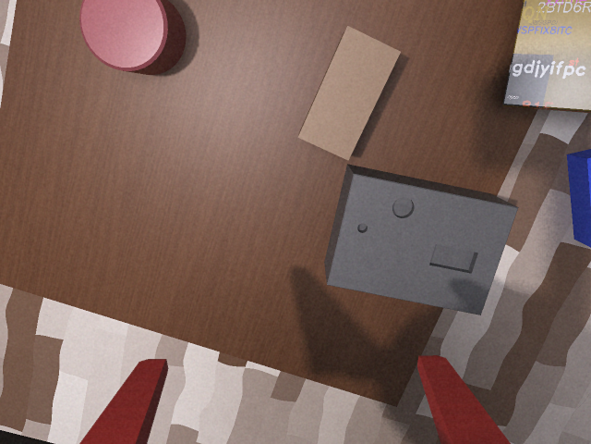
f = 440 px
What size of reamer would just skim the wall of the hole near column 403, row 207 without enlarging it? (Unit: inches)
0.4 inches
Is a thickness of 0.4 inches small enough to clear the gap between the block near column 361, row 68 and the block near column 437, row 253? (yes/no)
no
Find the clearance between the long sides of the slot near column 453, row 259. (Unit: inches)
0.4 inches
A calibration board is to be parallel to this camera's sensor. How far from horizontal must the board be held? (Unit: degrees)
15°
